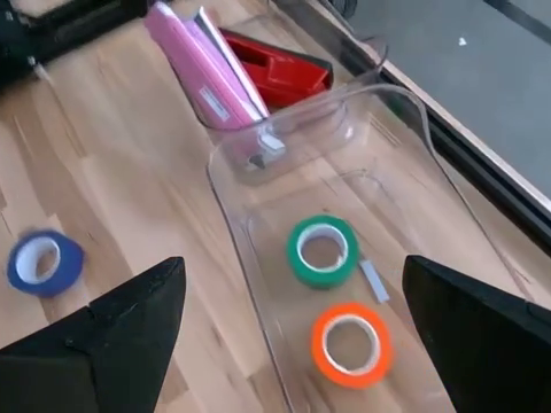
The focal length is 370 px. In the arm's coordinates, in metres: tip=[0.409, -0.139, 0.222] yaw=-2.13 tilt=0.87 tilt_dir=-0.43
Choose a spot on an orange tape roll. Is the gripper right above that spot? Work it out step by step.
Orange tape roll: at (354, 313)
Where the gripper would land: (319, 354)
Offset right in the picture ~ 0.029 m
Offset up in the picture ~ 0.030 m
Picture right, in the arm's axes = (cos(yaw), sin(yaw)) = (cos(-2.13), sin(-2.13)) = (-0.531, -0.848)
Picture up, in the arm's axes = (-sin(yaw), cos(yaw)) = (0.848, -0.531)
Move = offset right * picture right + offset up * picture up = 0.029 * (-0.531, -0.848) + 0.030 * (0.848, -0.531) = (0.010, -0.041) m
Goal = tip + move = (0.409, -0.139) + (0.010, -0.041) = (0.419, -0.180) m
Distance to move = sqrt(0.010**2 + (-0.041)**2) = 0.042 m
Lined up (within 0.02 m)? 0.042 >= 0.02, so no
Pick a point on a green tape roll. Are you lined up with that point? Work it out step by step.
Green tape roll: at (323, 225)
Where the gripper would land: (319, 354)
Offset right in the picture ~ 0.011 m
Offset up in the picture ~ 0.106 m
Picture right, in the arm's axes = (cos(yaw), sin(yaw)) = (cos(-2.13), sin(-2.13)) = (-0.531, -0.848)
Picture up, in the arm's axes = (-sin(yaw), cos(yaw)) = (0.848, -0.531)
Move = offset right * picture right + offset up * picture up = 0.011 * (-0.531, -0.848) + 0.106 * (0.848, -0.531) = (0.084, -0.066) m
Goal = tip + move = (0.409, -0.139) + (0.084, -0.066) = (0.493, -0.205) m
Distance to move = sqrt(0.084**2 + (-0.066)**2) = 0.107 m
Lined up (within 0.02 m)? 0.107 >= 0.02, so no
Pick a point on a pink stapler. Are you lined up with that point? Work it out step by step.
Pink stapler: at (220, 91)
Where the gripper would land: (319, 354)
Offset right in the picture ~ -0.071 m
Offset up in the picture ~ 0.216 m
Picture right, in the arm's axes = (cos(yaw), sin(yaw)) = (cos(-2.13), sin(-2.13)) = (-0.531, -0.848)
Picture up, in the arm's axes = (-sin(yaw), cos(yaw)) = (0.848, -0.531)
Move = offset right * picture right + offset up * picture up = -0.071 * (-0.531, -0.848) + 0.216 * (0.848, -0.531) = (0.221, -0.054) m
Goal = tip + move = (0.409, -0.139) + (0.221, -0.054) = (0.630, -0.193) m
Distance to move = sqrt(0.221**2 + (-0.054)**2) = 0.228 m
Lined up (within 0.02 m)? 0.228 >= 0.02, so no
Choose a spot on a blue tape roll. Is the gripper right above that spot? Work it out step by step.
Blue tape roll: at (45, 241)
Where the gripper would land: (319, 354)
Offset right in the picture ~ -0.253 m
Offset up in the picture ~ 0.103 m
Picture right, in the arm's axes = (cos(yaw), sin(yaw)) = (cos(-2.13), sin(-2.13)) = (-0.531, -0.848)
Picture up, in the arm's axes = (-sin(yaw), cos(yaw)) = (0.848, -0.531)
Move = offset right * picture right + offset up * picture up = -0.253 * (-0.531, -0.848) + 0.103 * (0.848, -0.531) = (0.222, 0.160) m
Goal = tip + move = (0.409, -0.139) + (0.222, 0.160) = (0.631, 0.021) m
Distance to move = sqrt(0.222**2 + 0.160**2) = 0.274 m
Lined up (within 0.02 m)? 0.274 >= 0.02, so no
